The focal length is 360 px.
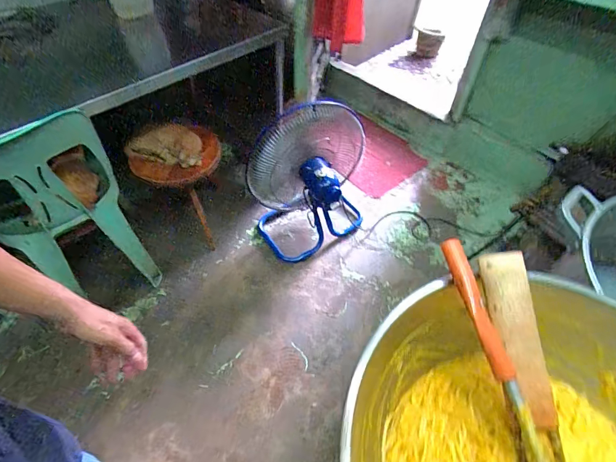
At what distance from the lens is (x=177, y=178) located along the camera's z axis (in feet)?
4.455

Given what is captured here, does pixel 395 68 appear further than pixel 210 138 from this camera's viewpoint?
Yes

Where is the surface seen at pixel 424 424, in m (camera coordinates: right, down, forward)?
(0.149, 0.249, 0.458)

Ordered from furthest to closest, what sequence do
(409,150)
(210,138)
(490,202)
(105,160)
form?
(409,150) → (490,202) → (210,138) → (105,160)

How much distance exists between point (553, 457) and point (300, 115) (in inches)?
45.90

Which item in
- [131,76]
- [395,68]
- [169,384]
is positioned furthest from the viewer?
[395,68]

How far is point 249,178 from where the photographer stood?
1.479 metres

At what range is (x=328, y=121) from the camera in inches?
51.79

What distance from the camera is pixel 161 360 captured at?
122.9 cm

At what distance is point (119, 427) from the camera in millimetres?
1095

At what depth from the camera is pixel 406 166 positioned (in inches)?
71.88

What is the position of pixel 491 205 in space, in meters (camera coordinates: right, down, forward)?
(0.792, -0.110, 1.541)

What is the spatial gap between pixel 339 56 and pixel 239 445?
163.3 centimetres

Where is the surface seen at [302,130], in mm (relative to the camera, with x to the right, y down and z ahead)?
(-21, -393, 1399)

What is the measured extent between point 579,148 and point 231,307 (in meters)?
1.441

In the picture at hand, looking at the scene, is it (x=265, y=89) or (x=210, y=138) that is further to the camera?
(x=210, y=138)

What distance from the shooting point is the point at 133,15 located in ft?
2.516

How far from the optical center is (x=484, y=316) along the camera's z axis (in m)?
0.455

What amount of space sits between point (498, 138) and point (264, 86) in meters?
1.092

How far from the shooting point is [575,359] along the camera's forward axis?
0.503 metres

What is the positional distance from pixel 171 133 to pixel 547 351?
1207mm

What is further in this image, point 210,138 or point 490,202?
point 490,202

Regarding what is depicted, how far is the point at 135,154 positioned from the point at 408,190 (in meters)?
1.136
